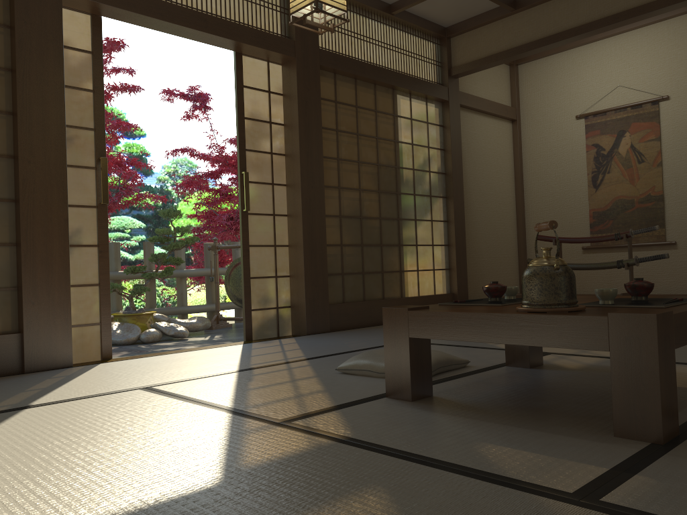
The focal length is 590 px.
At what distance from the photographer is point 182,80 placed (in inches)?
428

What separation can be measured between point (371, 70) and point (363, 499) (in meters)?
4.66

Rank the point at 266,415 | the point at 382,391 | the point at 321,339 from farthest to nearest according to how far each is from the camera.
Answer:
1. the point at 321,339
2. the point at 382,391
3. the point at 266,415

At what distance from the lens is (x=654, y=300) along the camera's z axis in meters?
2.14

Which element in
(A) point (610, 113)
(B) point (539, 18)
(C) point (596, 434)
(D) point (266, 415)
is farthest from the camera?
(A) point (610, 113)

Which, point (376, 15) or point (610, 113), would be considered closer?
point (376, 15)

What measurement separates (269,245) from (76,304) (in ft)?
5.07

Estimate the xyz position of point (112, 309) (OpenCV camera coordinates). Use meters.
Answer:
(-2.52, 0.57, 6.48)

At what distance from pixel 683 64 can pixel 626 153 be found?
0.97 meters

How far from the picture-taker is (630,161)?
245 inches

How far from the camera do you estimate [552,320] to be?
71.3 inches

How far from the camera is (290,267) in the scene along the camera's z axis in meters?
4.86

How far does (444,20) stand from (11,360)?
4.94 m

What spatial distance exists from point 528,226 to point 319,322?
3445mm

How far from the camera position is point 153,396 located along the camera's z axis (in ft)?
8.23

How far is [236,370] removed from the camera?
311 cm

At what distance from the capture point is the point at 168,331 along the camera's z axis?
5.70 metres

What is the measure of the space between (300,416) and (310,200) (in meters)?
2.93

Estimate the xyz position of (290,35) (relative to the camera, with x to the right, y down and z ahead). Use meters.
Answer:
(-0.43, -1.80, 4.82)

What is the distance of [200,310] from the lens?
279 inches

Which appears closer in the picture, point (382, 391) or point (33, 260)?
point (382, 391)

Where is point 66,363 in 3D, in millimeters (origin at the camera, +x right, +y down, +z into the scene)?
(-1611, 615, 3463)
